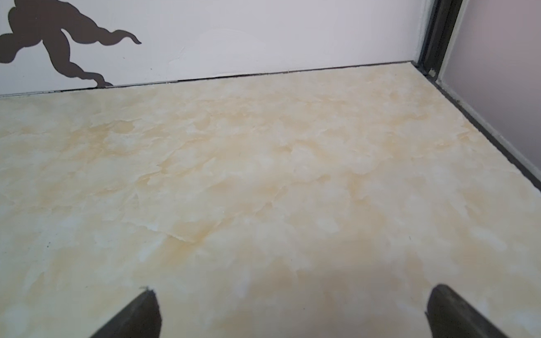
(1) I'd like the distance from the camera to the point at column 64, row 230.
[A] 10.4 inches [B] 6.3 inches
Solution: A
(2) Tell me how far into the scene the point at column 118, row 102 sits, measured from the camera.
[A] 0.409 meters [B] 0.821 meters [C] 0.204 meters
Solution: A
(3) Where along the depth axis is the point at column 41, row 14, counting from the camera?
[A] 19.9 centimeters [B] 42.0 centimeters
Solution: B
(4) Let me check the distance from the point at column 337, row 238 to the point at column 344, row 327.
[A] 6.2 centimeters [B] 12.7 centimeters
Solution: A
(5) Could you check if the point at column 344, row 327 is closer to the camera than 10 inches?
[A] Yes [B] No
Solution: A
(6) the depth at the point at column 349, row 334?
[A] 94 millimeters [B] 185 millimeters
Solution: B
